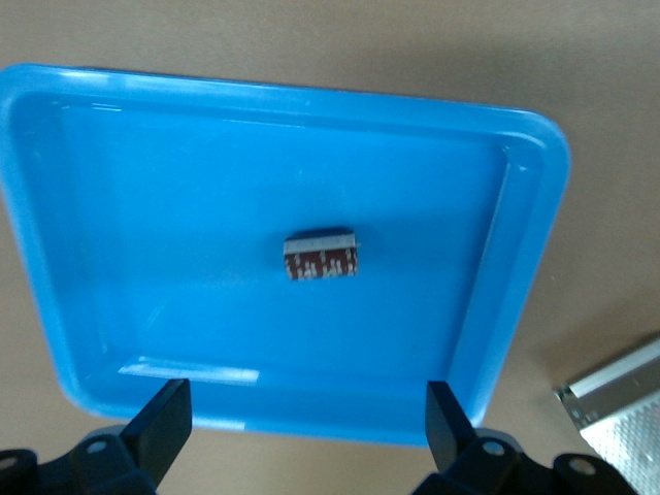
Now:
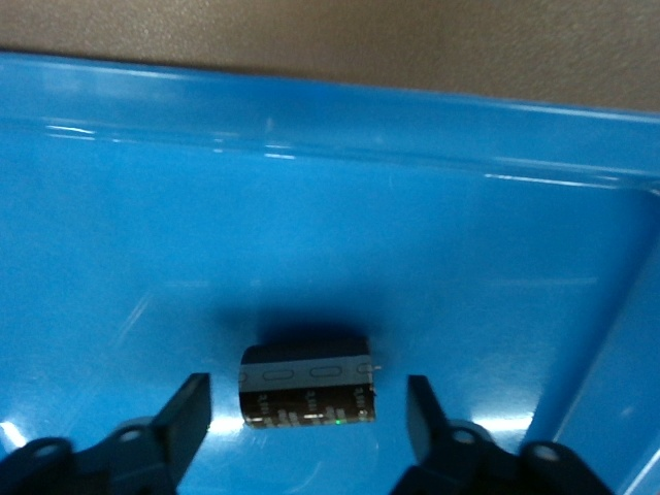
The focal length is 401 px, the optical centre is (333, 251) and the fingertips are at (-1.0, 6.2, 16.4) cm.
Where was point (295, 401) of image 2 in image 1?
[314, 258]
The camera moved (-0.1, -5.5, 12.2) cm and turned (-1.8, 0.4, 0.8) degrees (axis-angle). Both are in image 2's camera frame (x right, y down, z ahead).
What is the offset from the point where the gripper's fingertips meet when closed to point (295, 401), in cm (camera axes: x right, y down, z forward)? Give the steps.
In image 1: (314, 258)
Lens distortion: small
Corrected for the turn = (314, 258) rotated by (1.8, -0.4, -0.8) degrees = (311, 246)
Shift in y = 246 - 401 = -155 px
Pixels from centre = 246 - 251 = -5 px
Depth = (focal length * move down - pixels from centre * move ahead) / shift = (401 * (-5.5) - (-5) * 12.2) / (-155) = (-2205.5 - (-61)) / (-155) = -2144.5 / (-155) = 13.8 cm
Right of the camera = (x - centre x) * depth / focal length = (295 - 333) * 13.8 / 401 = -1.3 cm
Down from the camera = (y - centre y) * depth / focal length = (401 - 251) * 13.8 / 401 = 5.2 cm
Offset = (right, down, depth) - fingertips = (-1.3, 5.2, 13.8) - (-1.0, 6.2, 16.4) = (-0.3, -1.0, -2.6) cm
Would closing now pinch that exact spot? maybe
